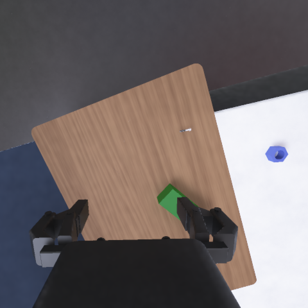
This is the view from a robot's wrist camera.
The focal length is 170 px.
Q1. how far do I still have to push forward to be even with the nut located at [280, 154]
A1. Approx. 16.4 centimetres.

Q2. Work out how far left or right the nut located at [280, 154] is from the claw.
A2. Right: 26.0 centimetres.

